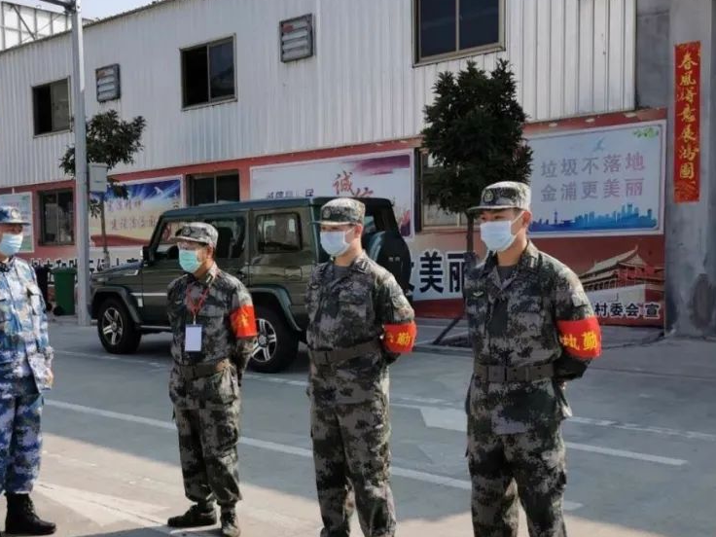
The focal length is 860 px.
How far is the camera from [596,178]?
13198 mm

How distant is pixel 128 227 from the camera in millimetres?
20665

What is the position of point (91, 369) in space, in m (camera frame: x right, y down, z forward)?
(-3.34, 1.27, 10.58)

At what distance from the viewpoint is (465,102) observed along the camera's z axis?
11.7 metres

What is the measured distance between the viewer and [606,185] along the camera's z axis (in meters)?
13.1

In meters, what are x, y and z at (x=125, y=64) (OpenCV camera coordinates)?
(-5.62, -4.92, 20.36)

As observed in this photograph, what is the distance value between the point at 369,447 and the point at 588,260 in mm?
10043

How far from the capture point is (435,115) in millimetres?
11738

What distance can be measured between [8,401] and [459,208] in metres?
7.86

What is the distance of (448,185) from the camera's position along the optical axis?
11512mm

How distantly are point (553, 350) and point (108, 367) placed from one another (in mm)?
8315

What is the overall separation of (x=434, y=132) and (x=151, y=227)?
10.1 metres

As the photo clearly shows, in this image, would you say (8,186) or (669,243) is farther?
(8,186)

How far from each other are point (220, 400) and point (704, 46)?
9740 mm

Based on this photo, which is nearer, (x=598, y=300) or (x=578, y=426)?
(x=578, y=426)

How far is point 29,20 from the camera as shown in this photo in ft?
84.9

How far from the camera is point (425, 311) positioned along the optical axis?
15549mm

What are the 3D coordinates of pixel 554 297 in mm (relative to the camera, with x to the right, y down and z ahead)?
(770, 113, 3450)

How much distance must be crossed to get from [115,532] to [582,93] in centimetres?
1062

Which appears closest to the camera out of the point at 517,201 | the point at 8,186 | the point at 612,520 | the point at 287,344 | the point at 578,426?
the point at 517,201

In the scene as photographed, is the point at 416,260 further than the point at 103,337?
Yes

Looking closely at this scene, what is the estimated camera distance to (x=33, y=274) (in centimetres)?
473

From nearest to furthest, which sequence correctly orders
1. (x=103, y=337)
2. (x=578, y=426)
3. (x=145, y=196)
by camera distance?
(x=578, y=426) → (x=103, y=337) → (x=145, y=196)
